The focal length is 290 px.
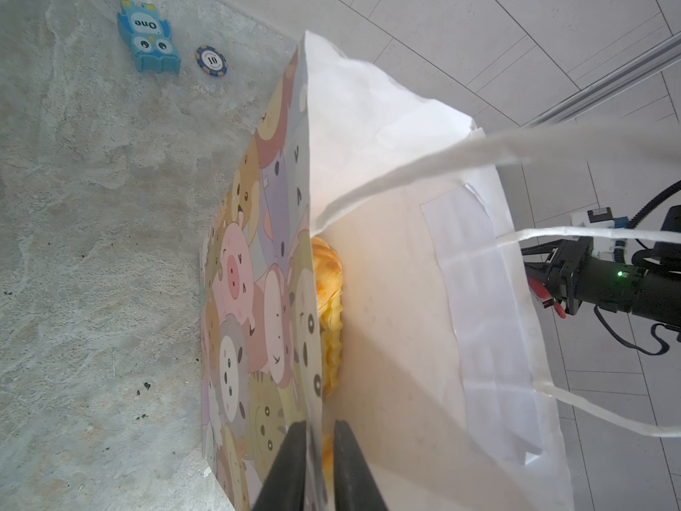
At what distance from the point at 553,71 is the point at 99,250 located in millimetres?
846

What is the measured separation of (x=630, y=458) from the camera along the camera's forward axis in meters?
0.589

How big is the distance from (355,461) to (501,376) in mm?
157

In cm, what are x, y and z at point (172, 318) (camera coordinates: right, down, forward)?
(-17.4, 6.1, 28.4)

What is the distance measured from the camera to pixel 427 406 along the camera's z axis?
22.2cm

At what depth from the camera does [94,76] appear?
29.5cm

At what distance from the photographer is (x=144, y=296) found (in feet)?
0.904

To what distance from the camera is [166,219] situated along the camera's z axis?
0.303 m

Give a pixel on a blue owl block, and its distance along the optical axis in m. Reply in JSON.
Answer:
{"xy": [149, 39], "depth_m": 0.329}

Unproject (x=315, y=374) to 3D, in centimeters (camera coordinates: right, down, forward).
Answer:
(-0.8, 3.4, 8.5)

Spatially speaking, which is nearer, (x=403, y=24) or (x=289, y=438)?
(x=289, y=438)

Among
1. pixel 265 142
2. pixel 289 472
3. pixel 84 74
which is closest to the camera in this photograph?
pixel 289 472

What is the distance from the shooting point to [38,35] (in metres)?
0.275

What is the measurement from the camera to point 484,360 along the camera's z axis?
20.0 centimetres

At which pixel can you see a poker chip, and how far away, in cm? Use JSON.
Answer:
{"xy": [211, 62], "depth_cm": 37.7}

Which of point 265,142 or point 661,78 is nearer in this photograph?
point 265,142

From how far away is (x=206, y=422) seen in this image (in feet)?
0.854

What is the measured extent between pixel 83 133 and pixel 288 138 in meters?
0.294

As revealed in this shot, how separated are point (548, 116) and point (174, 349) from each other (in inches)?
35.76
